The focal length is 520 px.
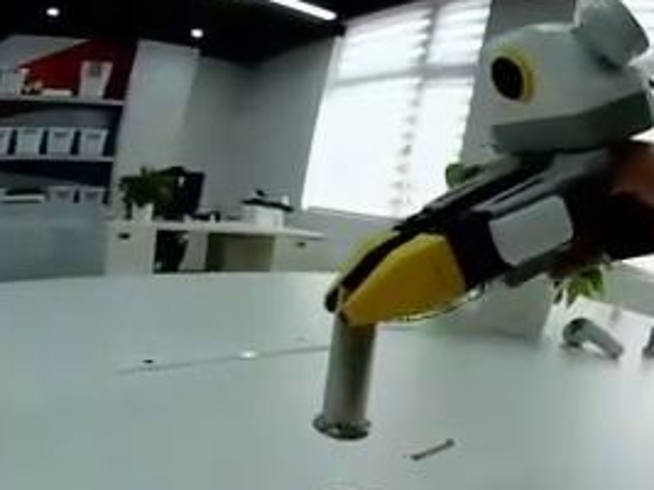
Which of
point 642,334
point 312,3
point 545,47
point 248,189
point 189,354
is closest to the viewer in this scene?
point 545,47

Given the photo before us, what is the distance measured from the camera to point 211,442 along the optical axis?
365 millimetres

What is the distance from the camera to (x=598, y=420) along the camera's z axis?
0.493m

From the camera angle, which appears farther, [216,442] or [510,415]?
[510,415]

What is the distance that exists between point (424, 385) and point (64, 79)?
5.577m

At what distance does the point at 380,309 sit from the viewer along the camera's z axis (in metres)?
0.202

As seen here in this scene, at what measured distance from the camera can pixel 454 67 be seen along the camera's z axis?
3462mm

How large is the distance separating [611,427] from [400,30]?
4.015 meters

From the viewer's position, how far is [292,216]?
15.577 feet

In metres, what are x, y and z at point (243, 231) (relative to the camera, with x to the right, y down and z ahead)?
(-0.563, -0.107, 3.508)

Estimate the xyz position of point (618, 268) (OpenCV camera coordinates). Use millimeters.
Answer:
(1430, 57, 2299)

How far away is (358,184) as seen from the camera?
13.497ft

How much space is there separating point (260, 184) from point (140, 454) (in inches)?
199.86

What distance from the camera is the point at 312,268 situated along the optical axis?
3.714m

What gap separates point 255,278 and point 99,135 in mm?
4482

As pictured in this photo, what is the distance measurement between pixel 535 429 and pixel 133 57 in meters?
5.755

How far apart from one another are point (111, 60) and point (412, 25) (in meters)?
3.205

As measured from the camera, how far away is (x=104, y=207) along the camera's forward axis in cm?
111.3

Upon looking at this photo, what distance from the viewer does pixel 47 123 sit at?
15.267 ft

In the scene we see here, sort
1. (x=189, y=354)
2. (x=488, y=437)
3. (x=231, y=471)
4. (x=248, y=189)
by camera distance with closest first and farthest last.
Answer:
(x=231, y=471)
(x=488, y=437)
(x=189, y=354)
(x=248, y=189)

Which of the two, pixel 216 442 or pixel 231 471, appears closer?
pixel 231 471

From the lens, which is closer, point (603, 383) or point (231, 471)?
point (231, 471)

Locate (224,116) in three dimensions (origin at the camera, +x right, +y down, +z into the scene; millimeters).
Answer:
(-1220, -1526, 5866)
